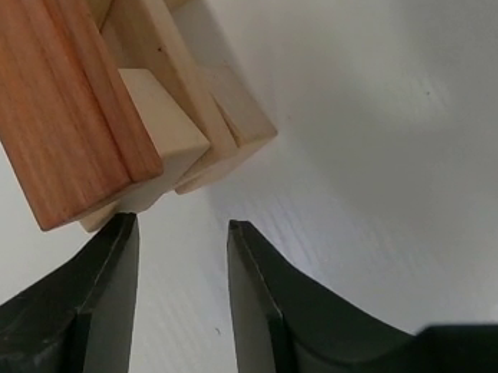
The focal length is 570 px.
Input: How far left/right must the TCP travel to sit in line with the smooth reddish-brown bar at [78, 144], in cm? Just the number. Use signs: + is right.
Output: -2.1
